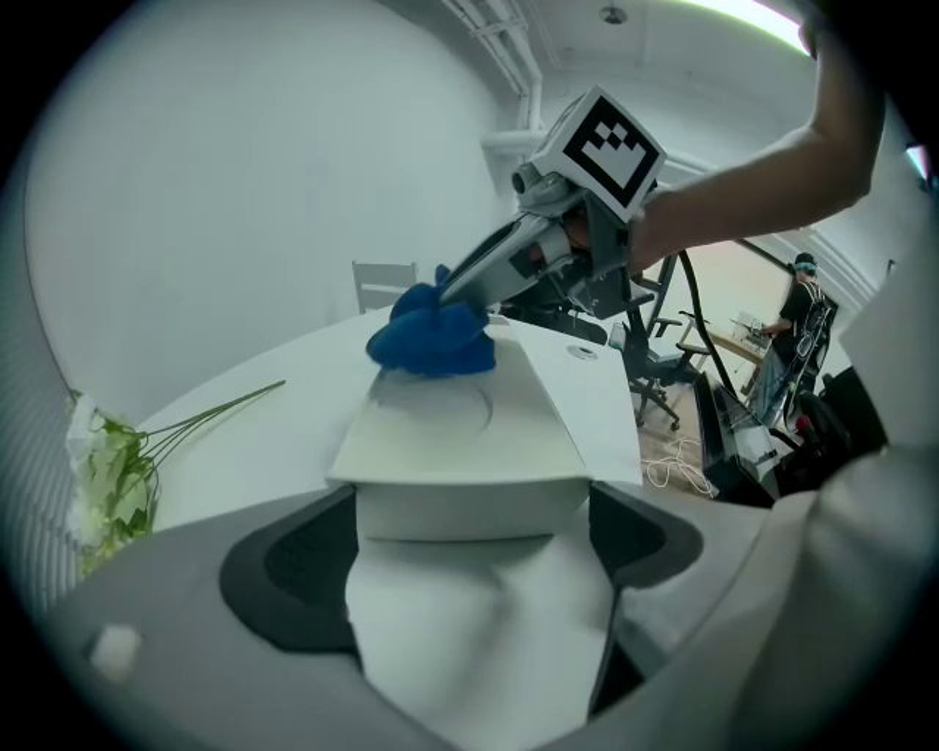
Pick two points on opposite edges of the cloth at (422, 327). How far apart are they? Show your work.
Actual size ≈ 8.2 cm
Edges: (398, 300), (464, 375)
Size in the image = √((464 - 398)² + (375 - 300)²) = 100 px
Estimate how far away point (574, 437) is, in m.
0.23
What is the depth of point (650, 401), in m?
1.67
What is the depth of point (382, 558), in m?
0.12
